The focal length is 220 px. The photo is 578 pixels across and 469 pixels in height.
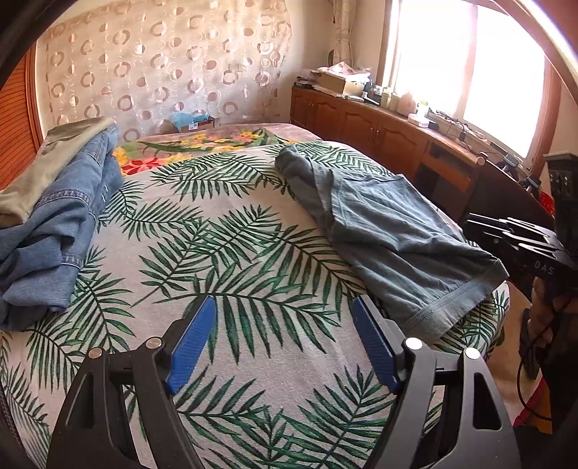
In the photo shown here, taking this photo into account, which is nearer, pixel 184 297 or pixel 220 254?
pixel 184 297

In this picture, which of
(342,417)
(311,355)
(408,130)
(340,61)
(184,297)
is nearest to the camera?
(342,417)

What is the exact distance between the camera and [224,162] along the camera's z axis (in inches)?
13.77

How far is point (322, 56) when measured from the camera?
5.512ft

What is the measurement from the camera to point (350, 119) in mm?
1436

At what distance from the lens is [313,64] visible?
1.715 metres

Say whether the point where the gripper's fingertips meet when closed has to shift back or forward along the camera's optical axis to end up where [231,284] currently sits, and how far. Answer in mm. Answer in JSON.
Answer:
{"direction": "forward", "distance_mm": 54}

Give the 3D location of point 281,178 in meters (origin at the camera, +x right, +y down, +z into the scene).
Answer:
(-0.004, -0.094, 0.320)

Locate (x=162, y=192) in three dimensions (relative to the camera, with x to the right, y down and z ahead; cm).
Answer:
(-16.9, -7.0, 27.6)

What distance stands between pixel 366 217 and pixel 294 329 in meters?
0.145

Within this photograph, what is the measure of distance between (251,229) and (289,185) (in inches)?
3.91

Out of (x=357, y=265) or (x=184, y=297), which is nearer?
(x=184, y=297)

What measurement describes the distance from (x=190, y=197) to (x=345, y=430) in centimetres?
29.6

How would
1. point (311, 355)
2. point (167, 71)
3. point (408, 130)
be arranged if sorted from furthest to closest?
point (167, 71)
point (408, 130)
point (311, 355)

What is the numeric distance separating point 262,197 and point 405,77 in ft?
6.381

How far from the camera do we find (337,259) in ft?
0.703

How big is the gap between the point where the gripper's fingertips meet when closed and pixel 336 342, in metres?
0.061

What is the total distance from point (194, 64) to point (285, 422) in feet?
6.992

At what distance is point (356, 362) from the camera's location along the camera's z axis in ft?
0.466

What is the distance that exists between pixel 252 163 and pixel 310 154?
0.388ft

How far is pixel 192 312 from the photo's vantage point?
9.3 centimetres

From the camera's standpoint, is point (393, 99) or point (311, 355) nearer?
point (311, 355)

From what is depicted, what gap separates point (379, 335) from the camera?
78 millimetres

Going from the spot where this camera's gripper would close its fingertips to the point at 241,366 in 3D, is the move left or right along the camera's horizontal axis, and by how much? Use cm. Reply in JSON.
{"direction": "left", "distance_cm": 2.9}

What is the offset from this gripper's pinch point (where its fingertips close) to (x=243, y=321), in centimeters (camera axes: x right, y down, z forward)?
(-3.0, 2.5, 3.0)

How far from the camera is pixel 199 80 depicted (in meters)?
1.434

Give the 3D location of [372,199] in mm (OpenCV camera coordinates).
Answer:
(122, -59, 287)
